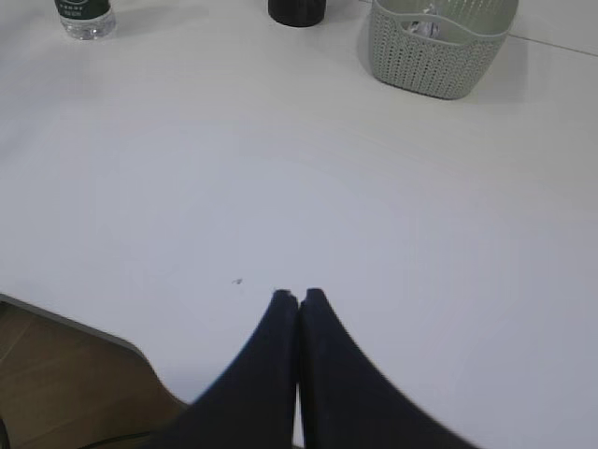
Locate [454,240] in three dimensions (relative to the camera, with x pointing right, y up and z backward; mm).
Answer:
(136, -30, -407)

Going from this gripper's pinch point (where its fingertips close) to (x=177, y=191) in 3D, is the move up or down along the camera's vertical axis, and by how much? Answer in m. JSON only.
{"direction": "up", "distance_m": 0.040}

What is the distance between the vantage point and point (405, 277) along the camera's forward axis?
14.96 inches

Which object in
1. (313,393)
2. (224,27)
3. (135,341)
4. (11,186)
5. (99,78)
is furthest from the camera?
(224,27)

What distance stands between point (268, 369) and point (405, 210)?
36.1cm

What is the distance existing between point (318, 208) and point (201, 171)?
0.118 m

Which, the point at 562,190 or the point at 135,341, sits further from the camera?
the point at 562,190

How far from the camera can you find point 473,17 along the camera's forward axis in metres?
0.621

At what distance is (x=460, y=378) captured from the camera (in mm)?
331

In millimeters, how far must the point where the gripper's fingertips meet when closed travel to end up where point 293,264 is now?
261

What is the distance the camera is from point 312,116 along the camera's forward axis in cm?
50.1

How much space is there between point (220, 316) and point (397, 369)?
0.136 metres

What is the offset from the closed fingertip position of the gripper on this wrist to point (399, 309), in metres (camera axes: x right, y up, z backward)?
(0.079, -0.055, -0.241)

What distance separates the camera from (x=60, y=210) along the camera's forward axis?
1.313ft

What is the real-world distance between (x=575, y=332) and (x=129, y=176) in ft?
1.312

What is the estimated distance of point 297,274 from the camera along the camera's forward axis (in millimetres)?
376

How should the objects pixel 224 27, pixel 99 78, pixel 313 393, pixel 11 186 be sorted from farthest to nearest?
pixel 224 27, pixel 99 78, pixel 11 186, pixel 313 393

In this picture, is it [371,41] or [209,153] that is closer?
[209,153]

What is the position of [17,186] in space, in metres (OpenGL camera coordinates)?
(-0.253, 0.018, -0.413)

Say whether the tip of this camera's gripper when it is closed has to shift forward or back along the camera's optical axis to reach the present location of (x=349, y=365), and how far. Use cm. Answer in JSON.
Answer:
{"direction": "back", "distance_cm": 4.0}

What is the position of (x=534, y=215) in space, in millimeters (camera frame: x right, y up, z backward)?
(218, -8, -431)

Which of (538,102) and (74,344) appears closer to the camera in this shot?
(74,344)

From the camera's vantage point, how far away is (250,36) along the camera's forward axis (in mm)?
591

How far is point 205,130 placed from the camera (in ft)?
1.563

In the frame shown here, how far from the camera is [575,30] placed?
25.59 inches

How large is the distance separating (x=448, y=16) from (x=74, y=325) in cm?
59.3

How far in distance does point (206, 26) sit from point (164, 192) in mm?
282
